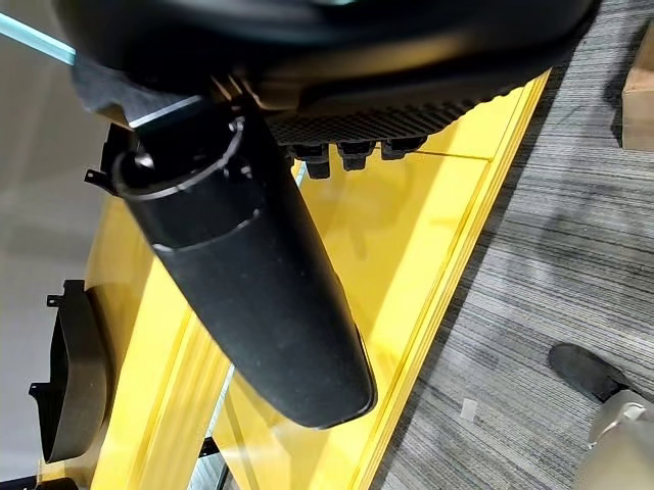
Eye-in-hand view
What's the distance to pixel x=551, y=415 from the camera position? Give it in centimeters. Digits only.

53.5

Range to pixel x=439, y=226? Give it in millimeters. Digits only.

530

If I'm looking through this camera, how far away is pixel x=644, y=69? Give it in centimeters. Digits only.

38.9

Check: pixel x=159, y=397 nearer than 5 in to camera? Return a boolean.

false

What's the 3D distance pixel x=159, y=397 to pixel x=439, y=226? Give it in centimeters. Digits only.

46.1

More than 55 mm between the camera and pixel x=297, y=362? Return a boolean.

true

